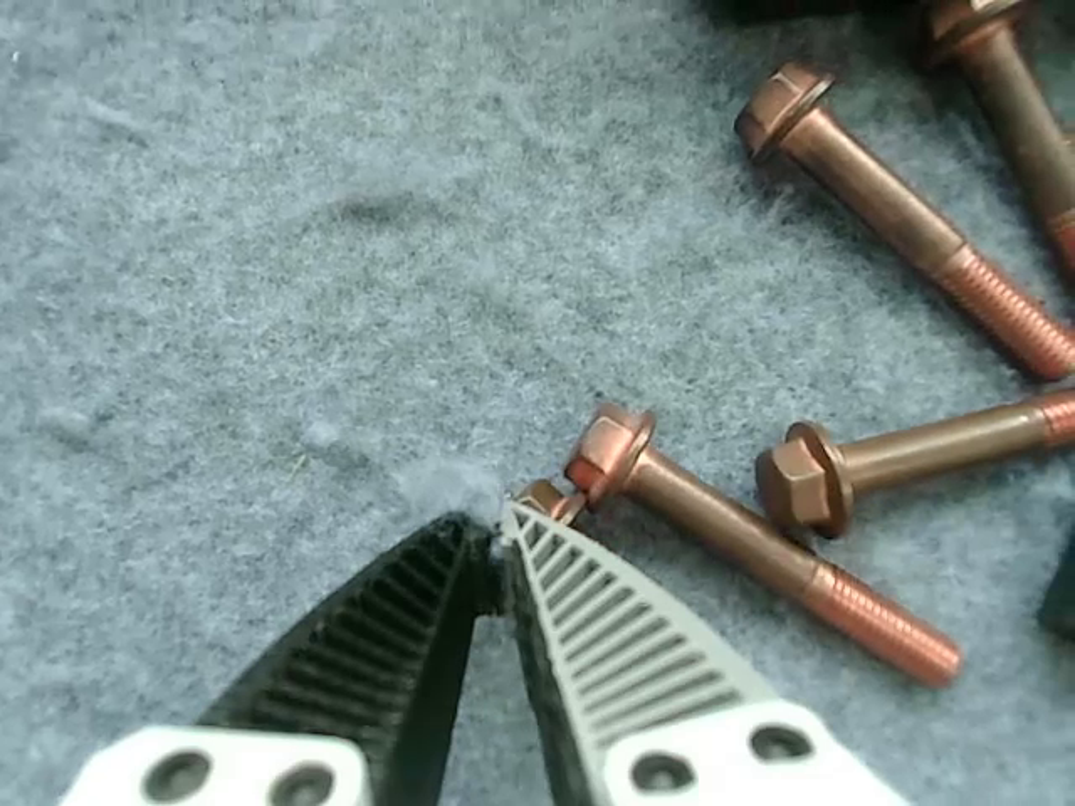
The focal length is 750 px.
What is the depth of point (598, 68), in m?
0.152
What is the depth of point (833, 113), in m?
0.148
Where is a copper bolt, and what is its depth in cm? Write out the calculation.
Pixel: (613, 460)
Edges: (581, 440), (901, 608)
Apparent size = √((901 − 581)² + (608 − 440)²) = 361 px
Physical size ≈ 6.3 cm
Depth = focal length × physical size / apparent size = 750 × 6.3 / 361 = 13.1 cm
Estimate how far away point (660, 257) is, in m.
0.146
